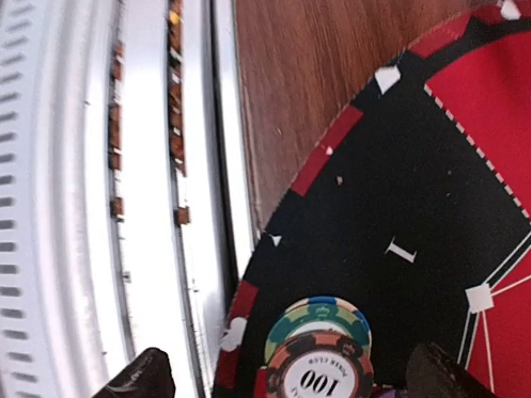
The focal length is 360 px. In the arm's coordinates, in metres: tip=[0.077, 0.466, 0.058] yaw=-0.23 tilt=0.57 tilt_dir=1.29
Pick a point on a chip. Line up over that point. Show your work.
Chip: pixel (318, 373)
Spot straight below the gripper: (288, 342)
Offset right in the picture ≈ 0.010 m
Offset up in the picture ≈ -0.013 m
Picture right, in the arm's axes = (cos(yaw), sin(yaw)) = (cos(-0.23), sin(-0.23)) = (0.974, -0.228)
Picture up, in the arm's axes = (-sin(yaw), cos(yaw)) = (0.228, 0.974)
Move = offset right × picture right + offset up × picture up = 0.010 × (0.974, -0.228) + (-0.013) × (0.228, 0.974) = (0.007, -0.015) m
Target = tip + move = (0.077, 0.466) + (0.007, -0.015) = (0.084, 0.451) m
Distance to move = √(0.007² + (-0.015)²) = 0.017 m
Already lined up (within 0.02 m)? 0.017 < 0.02, so yes
